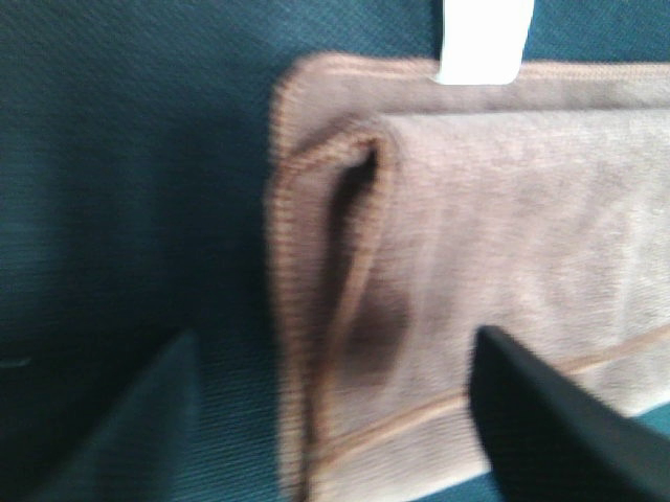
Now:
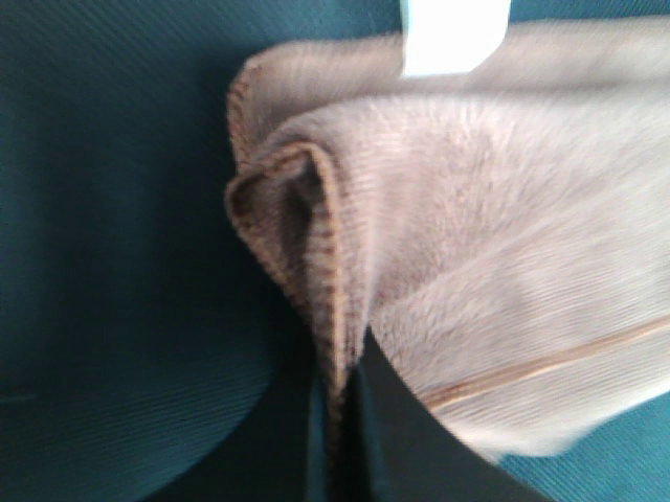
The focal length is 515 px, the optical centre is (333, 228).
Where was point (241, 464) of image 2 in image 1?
on the gripper
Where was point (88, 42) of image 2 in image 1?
out of view
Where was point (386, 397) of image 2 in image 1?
on the gripper
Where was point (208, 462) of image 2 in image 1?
on the gripper
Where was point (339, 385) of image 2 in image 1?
on the gripper
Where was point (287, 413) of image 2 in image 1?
on the gripper
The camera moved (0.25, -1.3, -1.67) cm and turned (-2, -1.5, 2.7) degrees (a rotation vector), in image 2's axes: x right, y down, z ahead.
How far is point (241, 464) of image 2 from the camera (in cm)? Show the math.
Same point in image 1: it moves with the camera, so can't triangulate
Estimated depth ≈ 6.7 cm
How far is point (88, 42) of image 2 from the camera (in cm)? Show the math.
Same point in image 1: out of view, so can't triangulate
Estimated depth ≈ 12.9 cm
